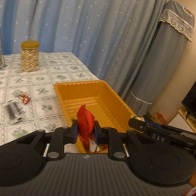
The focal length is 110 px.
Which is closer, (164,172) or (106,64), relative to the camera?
(164,172)

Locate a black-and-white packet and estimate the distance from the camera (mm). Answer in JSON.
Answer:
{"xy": [13, 112], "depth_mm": 259}

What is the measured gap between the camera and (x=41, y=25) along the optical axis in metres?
0.587

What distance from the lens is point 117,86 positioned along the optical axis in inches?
57.55

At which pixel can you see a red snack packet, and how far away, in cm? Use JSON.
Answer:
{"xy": [85, 123], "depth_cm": 13.2}

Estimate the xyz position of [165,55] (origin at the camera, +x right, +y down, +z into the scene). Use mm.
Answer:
(726, -441, 971)

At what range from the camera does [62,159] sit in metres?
0.056

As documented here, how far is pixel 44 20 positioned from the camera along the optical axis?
588mm

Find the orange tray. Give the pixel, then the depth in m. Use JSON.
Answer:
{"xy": [109, 90], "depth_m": 0.429}

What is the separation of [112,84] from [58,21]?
101.1 centimetres

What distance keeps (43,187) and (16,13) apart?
0.803 m

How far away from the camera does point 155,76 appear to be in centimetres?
112.6

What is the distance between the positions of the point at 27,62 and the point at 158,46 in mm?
1190

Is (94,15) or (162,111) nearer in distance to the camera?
(94,15)

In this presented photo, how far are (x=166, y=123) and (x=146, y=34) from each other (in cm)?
119.2

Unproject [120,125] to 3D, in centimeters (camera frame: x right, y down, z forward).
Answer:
(7.9, 9.4, 38.1)

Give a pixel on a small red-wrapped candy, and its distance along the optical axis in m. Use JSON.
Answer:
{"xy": [25, 98], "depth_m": 0.324}

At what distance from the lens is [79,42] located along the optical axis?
0.880 m

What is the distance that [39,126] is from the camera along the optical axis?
28.2 centimetres

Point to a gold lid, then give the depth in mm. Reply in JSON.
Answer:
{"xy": [30, 45], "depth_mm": 392}

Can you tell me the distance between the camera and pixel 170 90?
1.303m
